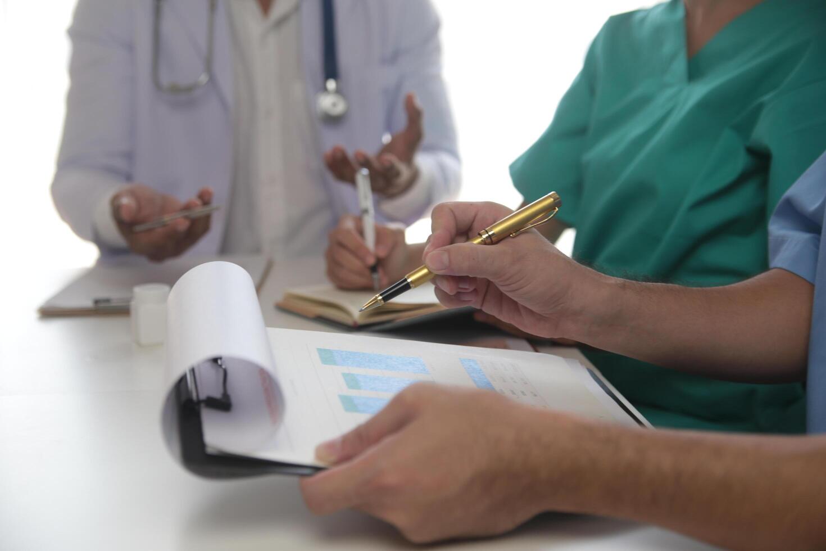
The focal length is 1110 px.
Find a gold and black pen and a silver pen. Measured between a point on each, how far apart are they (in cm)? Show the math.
Gold and black pen: at (482, 238), depth ≈ 72.4 cm
Silver pen: at (367, 218), depth ≈ 98.8 cm
Difference in the image plane ≈ 9.0 cm
Depth difference = 98.8 − 72.4 = 26.4 cm
Total distance = √(difference in the image plane² + depth difference²) = √(9.0² + 26.4²) = 27.9 cm
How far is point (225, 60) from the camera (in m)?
1.34
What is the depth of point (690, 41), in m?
0.95
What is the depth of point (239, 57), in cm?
138.3
